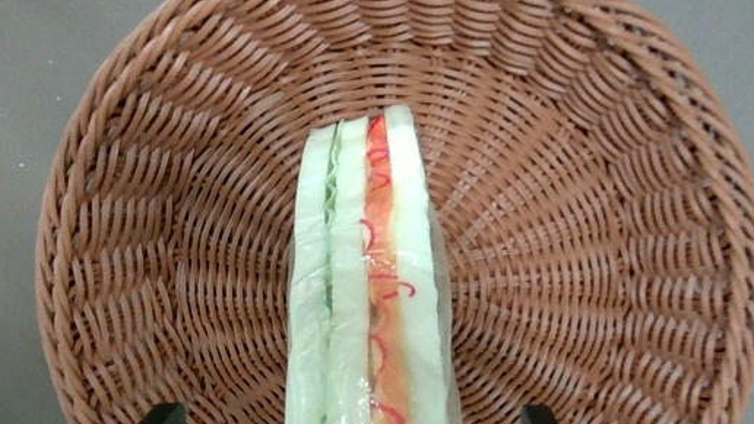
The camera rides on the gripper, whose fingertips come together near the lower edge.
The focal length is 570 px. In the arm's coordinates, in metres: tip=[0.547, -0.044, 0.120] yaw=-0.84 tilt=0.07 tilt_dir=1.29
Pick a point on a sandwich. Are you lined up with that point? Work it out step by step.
Sandwich: at (368, 341)
Where the gripper would land: (357, 412)
Gap right in the image ~ 0.003 m
Gap up in the image ~ 0.018 m
Image right, in the arm's axes = (cos(yaw), sin(yaw)) = (cos(-0.84), sin(-0.84)) = (0.667, -0.745)
Image up, in the arm's axes = (-sin(yaw), cos(yaw)) = (0.745, 0.667)
Move = gap right * image right + gap up * image up = 0.003 * (0.667, -0.745) + 0.018 * (0.745, 0.667) = (0.015, 0.010) m
New position = tip + move = (0.547, -0.044) + (0.015, 0.010) = (0.562, -0.034) m
Length of the move = sqrt(0.015**2 + 0.010**2) = 0.018 m
Lined up (within 0.02 m)? 0.018 < 0.02, so yes
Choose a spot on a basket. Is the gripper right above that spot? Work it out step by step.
Basket: at (586, 240)
Where the gripper would land: (357, 412)
Gap right in the image ~ 0.094 m
Gap up in the image ~ 0.036 m
Image right, in the arm's axes = (cos(yaw), sin(yaw)) = (cos(-0.84), sin(-0.84)) = (0.667, -0.745)
Image up, in the arm's axes = (-sin(yaw), cos(yaw)) = (0.745, 0.667)
Move = gap right * image right + gap up * image up = 0.094 * (0.667, -0.745) + 0.036 * (0.745, 0.667) = (0.090, -0.046) m
New position = tip + move = (0.547, -0.044) + (0.090, -0.046) = (0.637, -0.090) m
Length of the move = sqrt(0.090**2 + (-0.046)**2) = 0.101 m
Lined up (within 0.02 m)? 0.101 >= 0.02, so no
